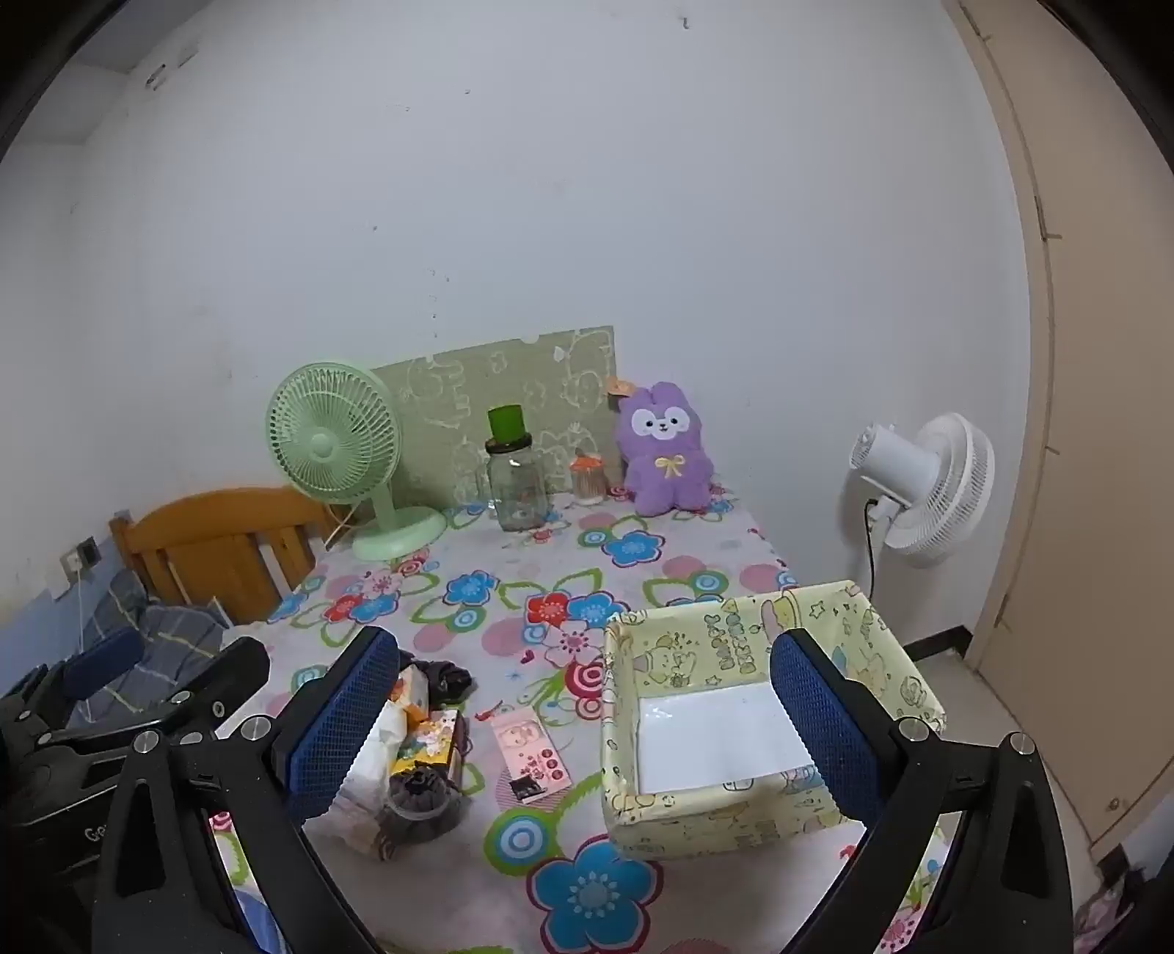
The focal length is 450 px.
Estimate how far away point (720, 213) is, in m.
0.628
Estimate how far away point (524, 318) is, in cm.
70.4
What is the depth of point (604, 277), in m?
0.678
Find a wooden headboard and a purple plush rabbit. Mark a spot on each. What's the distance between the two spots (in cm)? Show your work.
Wooden headboard: at (197, 548), depth ≈ 82.6 cm
Purple plush rabbit: at (658, 432), depth ≈ 67.4 cm
Difference across the image ≈ 110.5 cm
Depth difference = 82.6 - 67.4 = 15.2 cm
Total distance = sqrt(difference across the image^2 + depth difference^2) = sqrt(110.5^2 + 15.2^2) = 111.5 cm
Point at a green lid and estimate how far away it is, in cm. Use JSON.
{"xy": [507, 425], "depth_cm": 64.4}
